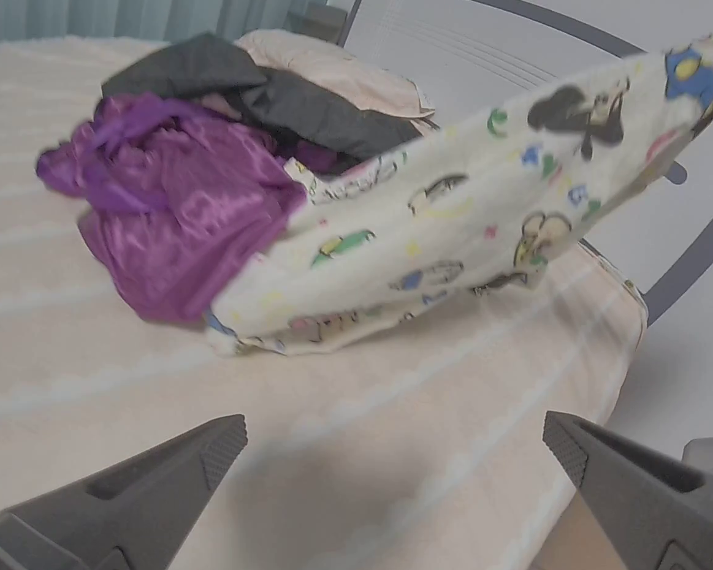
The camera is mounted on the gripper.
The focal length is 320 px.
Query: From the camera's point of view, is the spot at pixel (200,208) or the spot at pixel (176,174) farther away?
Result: the spot at pixel (176,174)
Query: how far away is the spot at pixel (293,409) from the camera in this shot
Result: 20.5 cm
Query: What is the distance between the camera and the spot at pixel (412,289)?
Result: 19.3 cm
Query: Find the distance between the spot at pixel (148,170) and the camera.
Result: 22.7 cm
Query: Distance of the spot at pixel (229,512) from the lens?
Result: 14.8 cm
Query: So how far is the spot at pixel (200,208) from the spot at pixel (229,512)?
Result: 18.5 cm
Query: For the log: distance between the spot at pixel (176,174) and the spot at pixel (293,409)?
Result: 20.0 cm
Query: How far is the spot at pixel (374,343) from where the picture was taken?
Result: 26.6 cm
